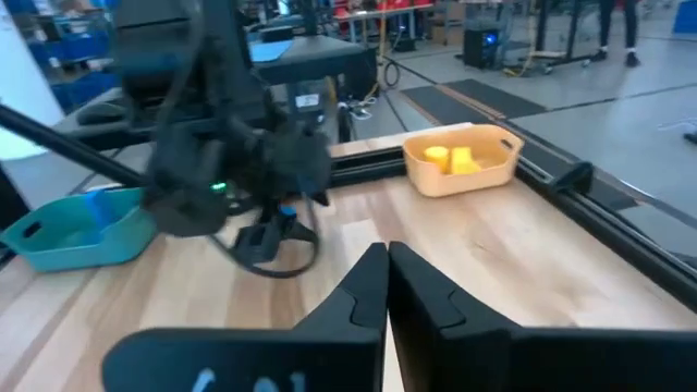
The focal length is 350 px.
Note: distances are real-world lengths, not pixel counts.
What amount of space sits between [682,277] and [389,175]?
1.181 feet

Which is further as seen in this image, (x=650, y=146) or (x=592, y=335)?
(x=650, y=146)

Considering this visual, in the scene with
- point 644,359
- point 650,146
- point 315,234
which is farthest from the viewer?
point 650,146

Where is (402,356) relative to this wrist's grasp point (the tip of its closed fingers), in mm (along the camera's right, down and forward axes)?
(1, 19, -27)

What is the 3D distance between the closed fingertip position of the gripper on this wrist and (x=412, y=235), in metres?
0.322

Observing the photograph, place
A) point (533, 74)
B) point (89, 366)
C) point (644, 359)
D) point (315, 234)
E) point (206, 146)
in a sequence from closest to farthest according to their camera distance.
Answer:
1. point (644, 359)
2. point (206, 146)
3. point (89, 366)
4. point (315, 234)
5. point (533, 74)

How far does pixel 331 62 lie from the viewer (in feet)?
2.973

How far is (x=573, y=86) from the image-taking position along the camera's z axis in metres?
3.557

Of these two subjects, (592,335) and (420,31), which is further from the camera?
(420,31)

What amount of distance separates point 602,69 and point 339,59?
14.407ft

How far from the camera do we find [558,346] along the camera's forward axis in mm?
34

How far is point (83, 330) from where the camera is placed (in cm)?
35.2

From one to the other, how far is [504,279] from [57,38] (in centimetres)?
502.9

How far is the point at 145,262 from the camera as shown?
1.441 ft

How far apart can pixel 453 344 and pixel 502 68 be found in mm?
5104

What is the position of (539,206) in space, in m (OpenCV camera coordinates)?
(0.237, 0.011, 0.446)

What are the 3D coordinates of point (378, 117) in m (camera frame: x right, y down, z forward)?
(0.241, -0.788, 3.432)

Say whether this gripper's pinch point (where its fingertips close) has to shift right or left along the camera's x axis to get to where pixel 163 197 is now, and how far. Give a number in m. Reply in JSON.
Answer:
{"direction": "left", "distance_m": 0.151}

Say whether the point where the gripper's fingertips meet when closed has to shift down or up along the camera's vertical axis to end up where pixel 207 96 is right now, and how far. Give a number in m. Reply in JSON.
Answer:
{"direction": "up", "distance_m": 0.099}

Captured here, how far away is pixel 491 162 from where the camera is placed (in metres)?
0.530

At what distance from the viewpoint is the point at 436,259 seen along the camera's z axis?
38.3cm

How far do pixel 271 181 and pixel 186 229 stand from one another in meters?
0.101

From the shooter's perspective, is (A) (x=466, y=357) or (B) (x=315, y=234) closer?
(A) (x=466, y=357)

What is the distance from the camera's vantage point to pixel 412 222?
449 mm

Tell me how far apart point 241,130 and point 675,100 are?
3952 mm

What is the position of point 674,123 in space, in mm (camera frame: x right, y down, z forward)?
(2390, -554, 2594)

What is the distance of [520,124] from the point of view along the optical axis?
2888 millimetres
